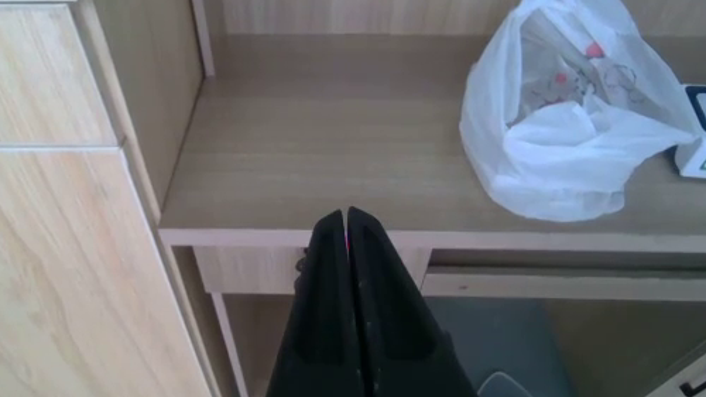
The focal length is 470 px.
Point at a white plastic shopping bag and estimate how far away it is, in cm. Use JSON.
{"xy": [575, 103], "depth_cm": 46.2}
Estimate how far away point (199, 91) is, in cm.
65.8
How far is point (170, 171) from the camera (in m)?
0.534
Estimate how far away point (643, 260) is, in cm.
58.0
